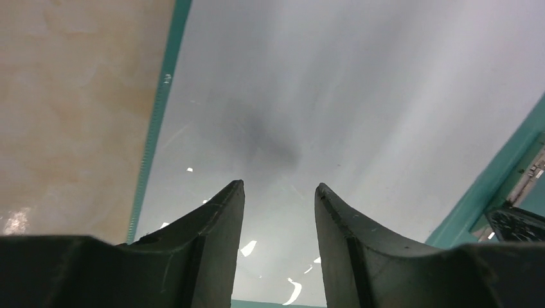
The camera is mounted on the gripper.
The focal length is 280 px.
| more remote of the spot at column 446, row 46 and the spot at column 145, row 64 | spot at column 446, row 46 |
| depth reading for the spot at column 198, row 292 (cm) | 7 |
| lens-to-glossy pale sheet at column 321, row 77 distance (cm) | 15 |
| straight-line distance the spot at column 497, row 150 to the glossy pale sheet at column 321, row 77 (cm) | 16 |
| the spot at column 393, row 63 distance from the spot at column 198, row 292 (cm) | 15 |
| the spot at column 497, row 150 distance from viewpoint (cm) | 20 |
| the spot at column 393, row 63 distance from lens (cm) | 16 |
